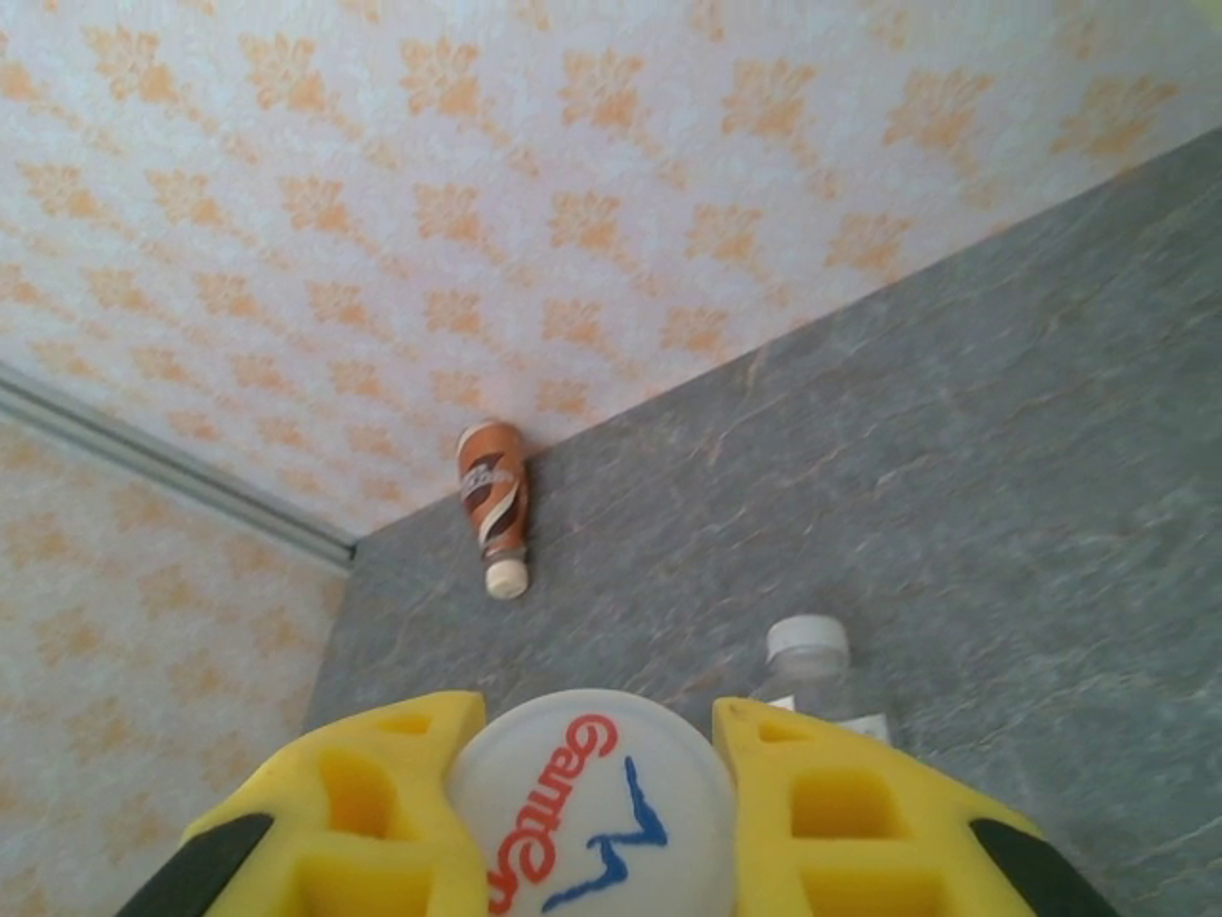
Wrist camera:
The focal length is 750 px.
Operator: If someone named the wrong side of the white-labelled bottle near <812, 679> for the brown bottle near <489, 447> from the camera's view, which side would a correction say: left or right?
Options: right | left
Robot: left
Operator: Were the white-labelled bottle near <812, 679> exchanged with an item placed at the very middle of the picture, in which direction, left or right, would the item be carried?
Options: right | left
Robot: right
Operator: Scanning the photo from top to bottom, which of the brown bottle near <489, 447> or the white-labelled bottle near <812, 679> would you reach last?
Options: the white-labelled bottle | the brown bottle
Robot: the white-labelled bottle
